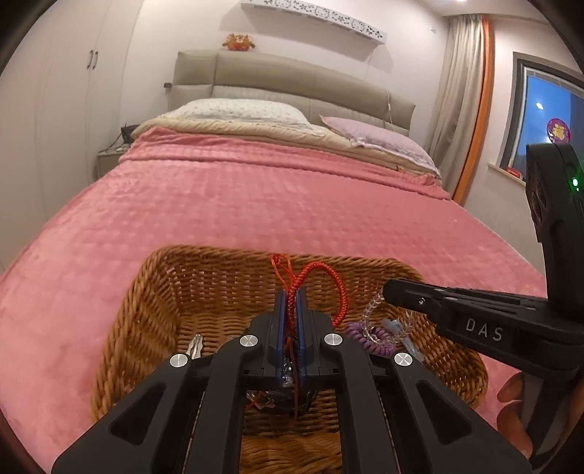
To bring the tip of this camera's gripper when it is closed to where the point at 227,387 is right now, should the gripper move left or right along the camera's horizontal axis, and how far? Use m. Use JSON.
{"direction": "left", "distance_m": 0.018}

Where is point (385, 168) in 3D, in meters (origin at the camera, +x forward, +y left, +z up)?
(1.050, -0.482, 0.379)

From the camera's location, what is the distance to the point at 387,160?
42.52 inches

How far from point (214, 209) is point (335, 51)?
1.767 metres

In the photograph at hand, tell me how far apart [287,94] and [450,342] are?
1581 mm

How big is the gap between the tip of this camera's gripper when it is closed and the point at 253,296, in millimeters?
92

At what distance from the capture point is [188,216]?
0.357 metres

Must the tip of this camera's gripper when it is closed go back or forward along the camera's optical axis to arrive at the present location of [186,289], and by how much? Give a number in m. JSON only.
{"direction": "forward", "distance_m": 0.065}

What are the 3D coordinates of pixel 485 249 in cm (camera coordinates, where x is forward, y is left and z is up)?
(55.3, -65.4, -2.8)

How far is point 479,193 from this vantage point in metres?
1.421

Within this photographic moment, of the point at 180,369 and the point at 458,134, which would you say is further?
the point at 458,134

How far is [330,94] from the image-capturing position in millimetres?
1333

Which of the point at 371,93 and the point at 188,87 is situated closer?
the point at 188,87

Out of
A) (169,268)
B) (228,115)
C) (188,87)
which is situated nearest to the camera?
(169,268)

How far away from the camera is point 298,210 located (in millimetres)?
463

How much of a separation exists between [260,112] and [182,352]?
101.4 cm

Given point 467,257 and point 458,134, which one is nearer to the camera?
point 467,257

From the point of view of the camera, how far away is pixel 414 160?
1137mm

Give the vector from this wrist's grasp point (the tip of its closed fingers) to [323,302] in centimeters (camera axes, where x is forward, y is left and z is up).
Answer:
(9.6, -3.3, -2.8)

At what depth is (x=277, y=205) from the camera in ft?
1.521

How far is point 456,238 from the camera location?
0.551 metres

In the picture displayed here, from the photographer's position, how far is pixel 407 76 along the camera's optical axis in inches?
57.51

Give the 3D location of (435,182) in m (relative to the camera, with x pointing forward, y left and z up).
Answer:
(1.202, -0.920, 0.377)

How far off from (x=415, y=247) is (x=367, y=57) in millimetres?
1844

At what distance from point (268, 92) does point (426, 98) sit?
1601 mm

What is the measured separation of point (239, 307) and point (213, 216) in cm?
21.5

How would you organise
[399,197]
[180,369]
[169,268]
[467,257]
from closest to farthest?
[180,369]
[169,268]
[467,257]
[399,197]
